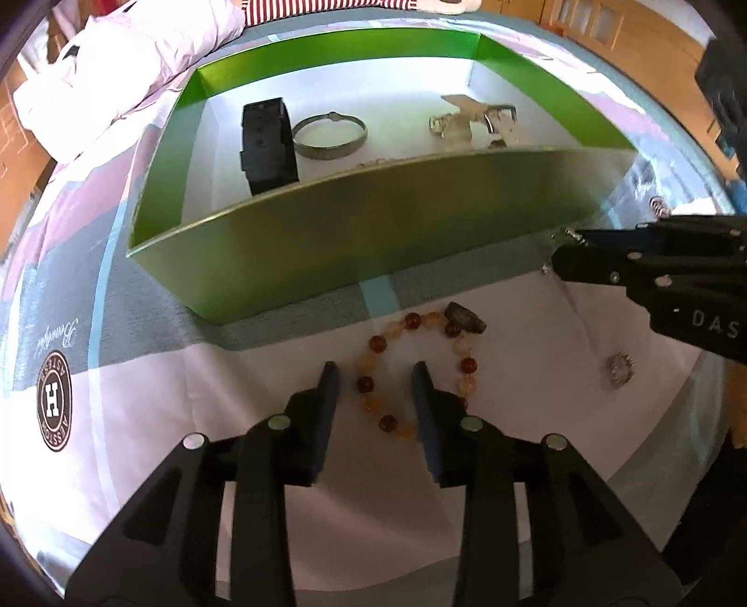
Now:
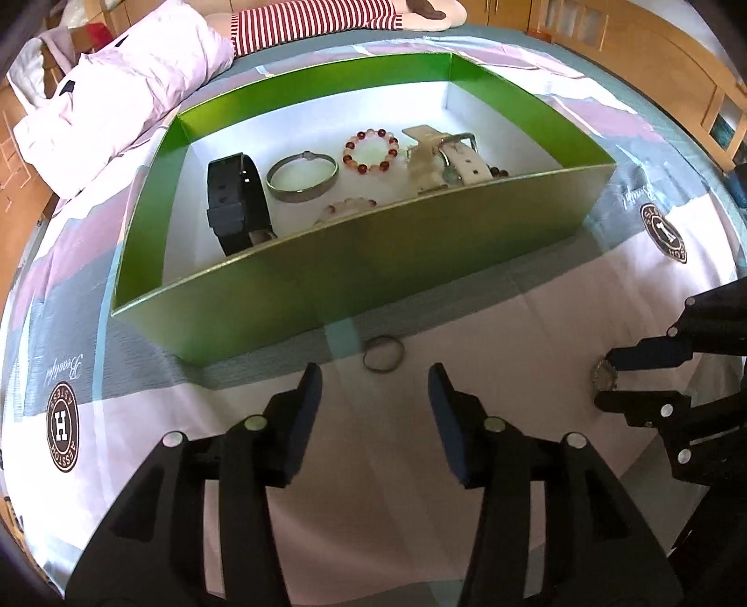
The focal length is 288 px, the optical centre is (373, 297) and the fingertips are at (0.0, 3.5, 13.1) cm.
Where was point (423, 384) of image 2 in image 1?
[460, 349]
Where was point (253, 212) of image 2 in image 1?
[289, 158]
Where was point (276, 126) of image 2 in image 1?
[295, 87]
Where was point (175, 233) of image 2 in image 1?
[193, 182]
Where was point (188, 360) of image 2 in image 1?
[205, 316]
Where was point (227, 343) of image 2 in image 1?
[250, 298]
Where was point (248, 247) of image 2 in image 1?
[282, 185]
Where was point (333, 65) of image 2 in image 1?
[351, 32]
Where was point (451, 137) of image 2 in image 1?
[492, 107]
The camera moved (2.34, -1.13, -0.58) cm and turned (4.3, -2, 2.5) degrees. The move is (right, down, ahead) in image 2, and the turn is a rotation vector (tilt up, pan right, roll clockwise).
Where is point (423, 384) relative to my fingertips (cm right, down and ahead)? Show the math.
Match in image 1: (460, 349)
Lens distortion: small
Without the rotation = (460, 349) rotated by (-4.3, 2, -2.5) degrees = (475, 368)
Shift in x = 475 - 423 = 52 px
Pixels from centre = 475 - 373 = 102 px
Depth = (focal length * move right - pixels from centre * move ahead) / shift = (288 * 2.34 - 102 * (-0.58)) / 52 = (673.92 - (-59.16)) / 52 = 733.08 / 52 = 14.1 cm
Right of the camera: about 2.5 cm
Down from the camera: about 4.5 cm
From the fingertips = (right, down, depth) - fingertips = (2.5, 4.5, 14.1) - (0.0, 3.5, 13.1) = (2.5, 1.0, 1.0) cm
Would the fingertips close on that exact spot? maybe
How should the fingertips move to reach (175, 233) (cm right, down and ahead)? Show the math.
Match in image 1: (193, 182)
Lens distortion: too large to triangulate
Depth by eye: about 15.1 cm
Right of the camera: about -12.8 cm
Down from the camera: about -4.1 cm
From the fingertips = (right, down, depth) - fingertips = (-12.8, -4.1, 15.1) - (0.0, 3.5, 13.1) = (-12.8, -7.6, 2.0) cm
Would the fingertips close on that exact spot? no
